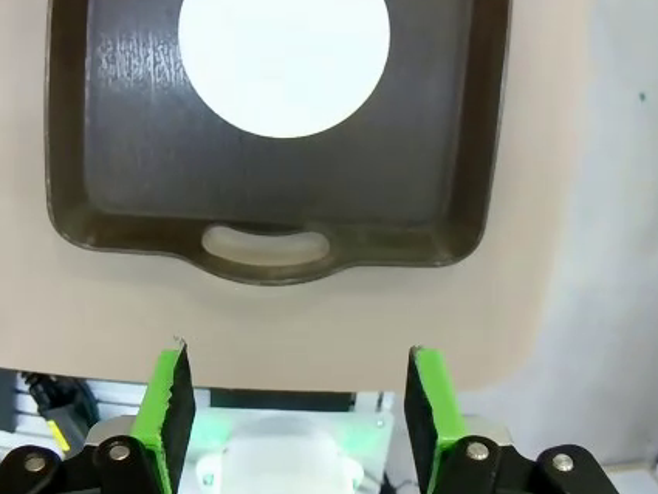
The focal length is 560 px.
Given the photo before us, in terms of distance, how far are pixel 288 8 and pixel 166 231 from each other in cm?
16.7

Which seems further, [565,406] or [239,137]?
[565,406]

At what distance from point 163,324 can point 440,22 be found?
0.28 m

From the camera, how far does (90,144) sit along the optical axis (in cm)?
34.4

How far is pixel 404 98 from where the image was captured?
0.36 meters

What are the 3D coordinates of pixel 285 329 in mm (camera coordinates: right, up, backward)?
(-31, -60, -405)

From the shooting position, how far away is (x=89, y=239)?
34.1cm

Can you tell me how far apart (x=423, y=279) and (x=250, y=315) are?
12.8 centimetres

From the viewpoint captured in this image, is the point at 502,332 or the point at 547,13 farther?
the point at 502,332

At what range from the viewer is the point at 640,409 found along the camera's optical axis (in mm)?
1702

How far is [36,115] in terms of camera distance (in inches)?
13.10

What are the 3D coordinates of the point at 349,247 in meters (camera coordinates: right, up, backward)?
(0.013, 0.000, -0.374)

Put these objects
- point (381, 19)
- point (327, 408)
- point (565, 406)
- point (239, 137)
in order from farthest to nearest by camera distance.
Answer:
point (565, 406) > point (327, 408) > point (239, 137) > point (381, 19)

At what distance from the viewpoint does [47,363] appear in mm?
392

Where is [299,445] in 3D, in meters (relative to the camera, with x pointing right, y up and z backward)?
(-0.030, -0.214, -0.581)

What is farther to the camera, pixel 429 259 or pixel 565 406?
pixel 565 406

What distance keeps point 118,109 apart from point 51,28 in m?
0.07

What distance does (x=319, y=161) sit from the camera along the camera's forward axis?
36.8 cm

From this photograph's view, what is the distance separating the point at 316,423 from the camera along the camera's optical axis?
23.50 inches

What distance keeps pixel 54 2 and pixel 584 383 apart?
1.75 meters

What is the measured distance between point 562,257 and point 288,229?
1.27 meters

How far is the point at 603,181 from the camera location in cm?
140.2

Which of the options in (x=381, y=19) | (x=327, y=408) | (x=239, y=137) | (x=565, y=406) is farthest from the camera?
(x=565, y=406)
